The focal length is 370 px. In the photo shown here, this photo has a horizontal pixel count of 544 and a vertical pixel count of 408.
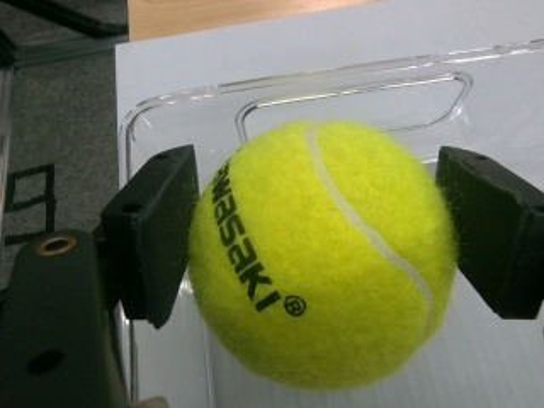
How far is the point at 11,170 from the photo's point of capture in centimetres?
98.2

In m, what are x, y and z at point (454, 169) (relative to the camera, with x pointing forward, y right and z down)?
(0.094, 0.048, -0.009)

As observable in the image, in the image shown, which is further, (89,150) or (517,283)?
(89,150)

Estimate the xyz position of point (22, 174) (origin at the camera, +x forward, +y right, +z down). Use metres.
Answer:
(0.975, -0.636, -0.076)

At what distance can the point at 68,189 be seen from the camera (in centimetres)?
95.0

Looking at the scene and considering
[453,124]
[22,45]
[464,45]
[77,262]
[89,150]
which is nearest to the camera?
[77,262]

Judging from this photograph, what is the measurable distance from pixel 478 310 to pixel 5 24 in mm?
1503

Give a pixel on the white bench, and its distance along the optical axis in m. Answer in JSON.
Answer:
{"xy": [272, 43], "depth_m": 0.222}

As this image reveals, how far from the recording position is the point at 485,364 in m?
0.146

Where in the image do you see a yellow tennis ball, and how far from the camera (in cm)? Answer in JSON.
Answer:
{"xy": [323, 255], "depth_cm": 7.5}

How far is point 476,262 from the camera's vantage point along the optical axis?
86 mm

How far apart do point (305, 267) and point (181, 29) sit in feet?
0.789

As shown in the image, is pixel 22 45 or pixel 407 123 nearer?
pixel 407 123

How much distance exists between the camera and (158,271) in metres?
0.083

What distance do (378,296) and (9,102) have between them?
1.270 m

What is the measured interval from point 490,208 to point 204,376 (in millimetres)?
124

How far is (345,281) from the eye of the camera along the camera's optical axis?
0.245 ft

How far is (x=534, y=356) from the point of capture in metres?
0.146

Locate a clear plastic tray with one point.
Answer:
(527, 102)

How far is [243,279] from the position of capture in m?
0.082
